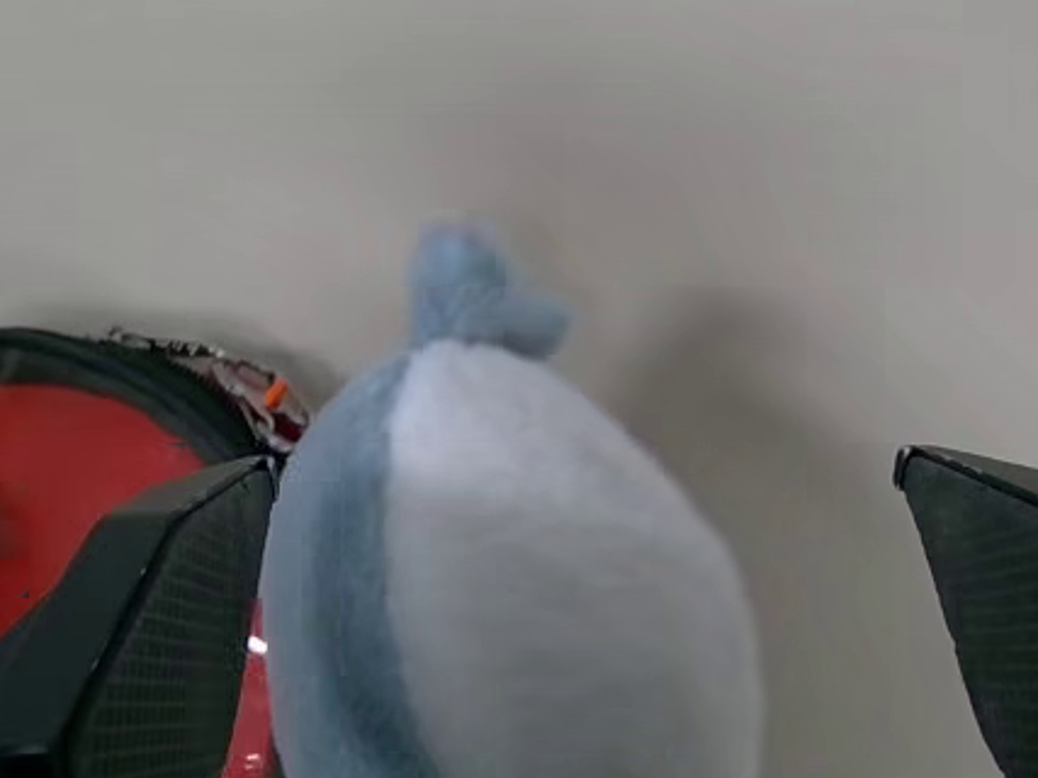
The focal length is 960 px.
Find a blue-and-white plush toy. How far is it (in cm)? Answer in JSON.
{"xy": [514, 684], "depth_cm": 9.3}
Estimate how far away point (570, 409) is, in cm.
10.9
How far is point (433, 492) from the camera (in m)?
0.10
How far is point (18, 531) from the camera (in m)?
0.19
